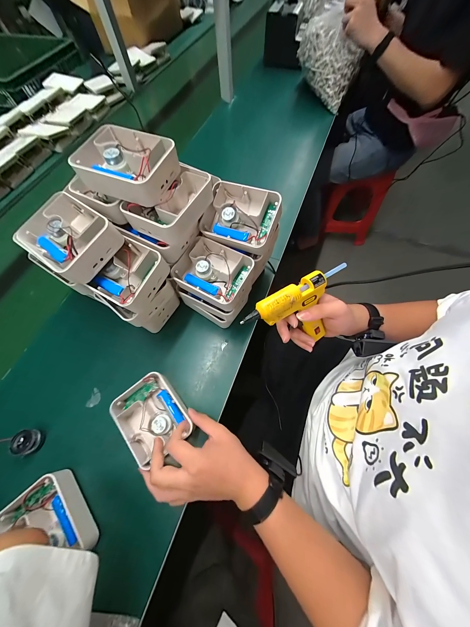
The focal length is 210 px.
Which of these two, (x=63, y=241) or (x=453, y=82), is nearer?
(x=63, y=241)

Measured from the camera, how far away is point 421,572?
0.168 m

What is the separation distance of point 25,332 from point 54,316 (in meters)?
0.061

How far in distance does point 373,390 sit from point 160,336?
0.438m

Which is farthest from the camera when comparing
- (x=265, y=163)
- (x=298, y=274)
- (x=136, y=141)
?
(x=298, y=274)

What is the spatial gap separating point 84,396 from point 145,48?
159.0 cm

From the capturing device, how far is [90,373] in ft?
1.702

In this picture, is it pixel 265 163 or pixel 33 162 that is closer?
pixel 33 162

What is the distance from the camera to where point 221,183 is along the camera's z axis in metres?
0.376

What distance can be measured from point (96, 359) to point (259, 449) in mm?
442

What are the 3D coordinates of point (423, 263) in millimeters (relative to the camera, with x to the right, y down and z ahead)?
(1251, -335, 1410)

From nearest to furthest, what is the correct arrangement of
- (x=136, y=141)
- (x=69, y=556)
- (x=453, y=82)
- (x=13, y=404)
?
(x=69, y=556), (x=136, y=141), (x=13, y=404), (x=453, y=82)

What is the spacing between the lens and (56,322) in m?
0.506

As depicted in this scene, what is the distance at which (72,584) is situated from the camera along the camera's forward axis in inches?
8.66

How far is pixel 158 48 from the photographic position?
1036mm

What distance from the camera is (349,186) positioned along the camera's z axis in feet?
3.523

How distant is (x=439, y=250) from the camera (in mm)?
1380

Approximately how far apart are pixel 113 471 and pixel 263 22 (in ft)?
5.212

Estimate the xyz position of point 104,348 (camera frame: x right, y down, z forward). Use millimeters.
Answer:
(-336, 90, 547)

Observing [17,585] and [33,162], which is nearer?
[17,585]

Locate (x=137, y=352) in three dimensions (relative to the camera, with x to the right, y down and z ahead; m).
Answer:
(-0.265, 0.106, 0.576)

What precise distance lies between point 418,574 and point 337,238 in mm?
1517

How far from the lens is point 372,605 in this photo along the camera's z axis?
9.99 inches
